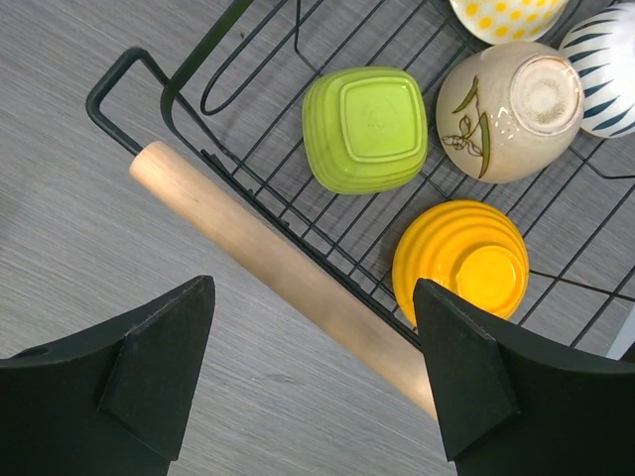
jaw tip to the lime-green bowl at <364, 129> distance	6.6 inches
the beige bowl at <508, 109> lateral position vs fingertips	right 5.6 inches
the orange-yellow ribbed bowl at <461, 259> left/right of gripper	right
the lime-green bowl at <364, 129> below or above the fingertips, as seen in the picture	above
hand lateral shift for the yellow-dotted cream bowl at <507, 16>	right 6.3 inches
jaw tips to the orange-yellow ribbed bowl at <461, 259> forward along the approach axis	3.9 inches
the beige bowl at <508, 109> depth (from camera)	11.2 inches
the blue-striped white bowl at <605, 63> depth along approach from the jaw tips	8.9 inches
